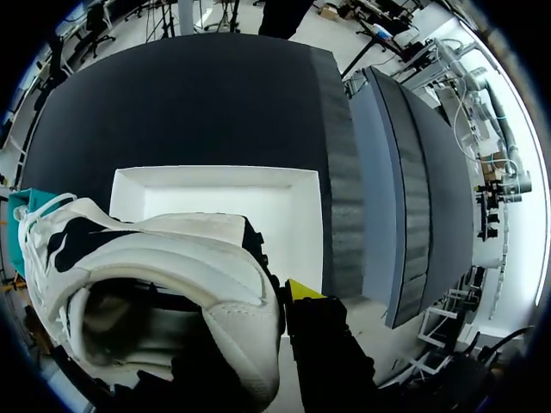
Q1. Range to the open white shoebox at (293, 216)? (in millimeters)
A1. ~433 mm

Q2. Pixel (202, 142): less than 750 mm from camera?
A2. yes

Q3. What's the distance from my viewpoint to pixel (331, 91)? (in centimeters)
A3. ~52.6 cm

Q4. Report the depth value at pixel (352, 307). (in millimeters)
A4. ~1360 mm

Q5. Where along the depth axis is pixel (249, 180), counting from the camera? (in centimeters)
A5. ~37.2 cm

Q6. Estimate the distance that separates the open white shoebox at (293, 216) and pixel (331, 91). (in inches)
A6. ~18.9 in

